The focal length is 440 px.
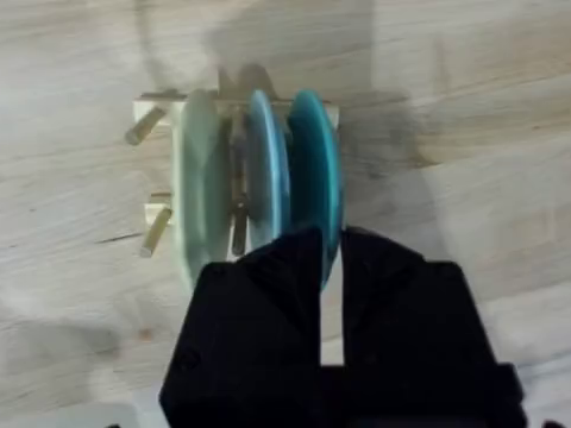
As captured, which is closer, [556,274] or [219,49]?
[219,49]

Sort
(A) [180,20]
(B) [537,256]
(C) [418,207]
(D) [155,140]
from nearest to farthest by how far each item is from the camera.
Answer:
(A) [180,20] < (D) [155,140] < (C) [418,207] < (B) [537,256]

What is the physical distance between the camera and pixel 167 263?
333 millimetres

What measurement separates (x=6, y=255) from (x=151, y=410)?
0.573ft

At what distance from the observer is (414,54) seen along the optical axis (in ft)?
0.919

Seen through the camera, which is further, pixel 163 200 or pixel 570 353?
pixel 570 353

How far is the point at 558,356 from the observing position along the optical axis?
1.290 feet

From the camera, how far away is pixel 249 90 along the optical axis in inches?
11.26

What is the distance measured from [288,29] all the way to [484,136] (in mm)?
158

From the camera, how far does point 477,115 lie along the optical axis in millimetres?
298

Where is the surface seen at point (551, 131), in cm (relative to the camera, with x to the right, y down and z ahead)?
(19.7, -6.1, 30.5)

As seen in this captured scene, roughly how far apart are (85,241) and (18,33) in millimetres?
137

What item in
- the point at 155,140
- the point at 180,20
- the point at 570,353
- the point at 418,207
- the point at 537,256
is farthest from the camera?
the point at 570,353

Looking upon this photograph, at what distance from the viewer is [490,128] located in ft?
0.991

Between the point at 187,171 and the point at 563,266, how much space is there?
325mm

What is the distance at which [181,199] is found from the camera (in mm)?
212

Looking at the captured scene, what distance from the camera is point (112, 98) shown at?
0.285 m

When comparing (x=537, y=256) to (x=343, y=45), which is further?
(x=537, y=256)

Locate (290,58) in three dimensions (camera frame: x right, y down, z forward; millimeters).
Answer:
(4, -100, 279)

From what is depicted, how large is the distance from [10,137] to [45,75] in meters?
0.048

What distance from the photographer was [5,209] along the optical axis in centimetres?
31.2

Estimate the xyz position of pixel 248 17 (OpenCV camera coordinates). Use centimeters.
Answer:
(-2.3, -12.1, 26.9)

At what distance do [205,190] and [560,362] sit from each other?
38.4cm
